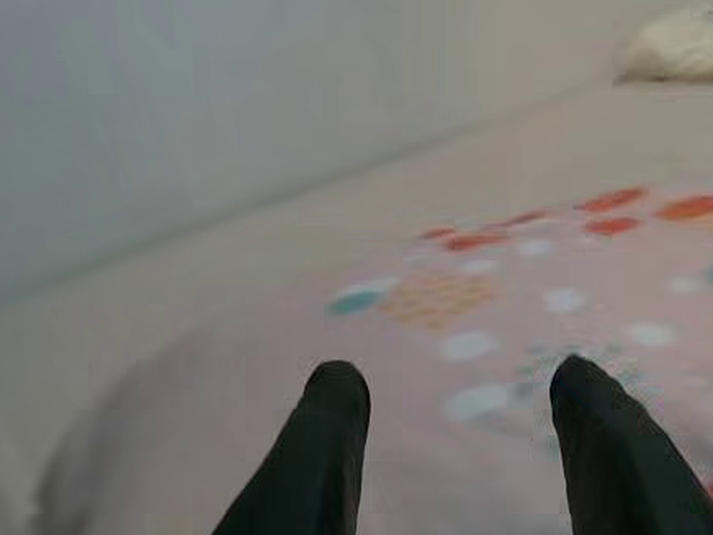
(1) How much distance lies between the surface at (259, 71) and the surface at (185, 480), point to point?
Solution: 67.3 cm.
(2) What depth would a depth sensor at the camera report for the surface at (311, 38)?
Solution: 89.0 cm.
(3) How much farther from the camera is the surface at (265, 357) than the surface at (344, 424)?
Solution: 24.7 cm.
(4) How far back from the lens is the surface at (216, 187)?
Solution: 88.0 cm.
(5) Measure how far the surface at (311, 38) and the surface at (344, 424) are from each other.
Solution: 86.7 cm.
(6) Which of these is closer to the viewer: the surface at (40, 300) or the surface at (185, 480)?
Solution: The surface at (185, 480).
